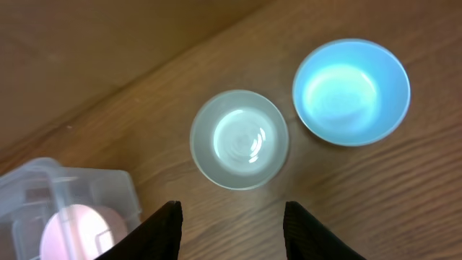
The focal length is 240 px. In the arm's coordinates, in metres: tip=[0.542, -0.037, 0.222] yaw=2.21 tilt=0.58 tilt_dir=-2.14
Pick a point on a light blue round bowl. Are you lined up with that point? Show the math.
Light blue round bowl: pixel (351, 93)
Going straight down, the gripper lands at: (267, 173)
Error right in the picture: about 0.109 m
Error up in the picture: about 0.103 m
Picture right, in the arm's axes = (cos(yaw), sin(yaw)) = (cos(2.21), sin(2.21)) = (-0.597, 0.803)
Picture up, in the arm's axes = (-sin(yaw), cos(yaw)) = (-0.803, -0.597)
Move = error right * picture right + error up * picture up = 0.109 * (-0.597, 0.803) + 0.103 * (-0.803, -0.597) = (-0.148, 0.026) m
Target = tip + move = (0.542, -0.037) + (-0.148, 0.026) = (0.394, -0.011) m
Distance to move = sqrt((-0.148)^2 + 0.026^2) = 0.150 m
Lined up (within 0.02 m)? 0.150 >= 0.02, so no
